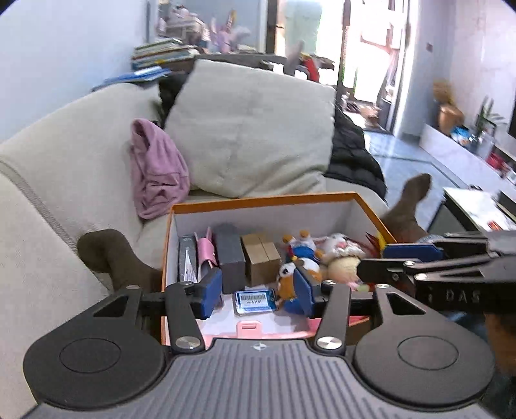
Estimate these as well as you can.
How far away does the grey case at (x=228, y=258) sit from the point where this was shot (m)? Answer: 0.292 m.
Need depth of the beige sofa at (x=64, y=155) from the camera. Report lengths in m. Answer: 0.299 m.
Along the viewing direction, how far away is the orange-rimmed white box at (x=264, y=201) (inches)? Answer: 12.9 in.
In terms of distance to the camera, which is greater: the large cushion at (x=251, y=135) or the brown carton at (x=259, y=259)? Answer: The large cushion.
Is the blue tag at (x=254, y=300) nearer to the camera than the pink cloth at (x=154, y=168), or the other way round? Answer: The blue tag.
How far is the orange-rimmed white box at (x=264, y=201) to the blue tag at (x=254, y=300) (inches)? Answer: 5.3 in.
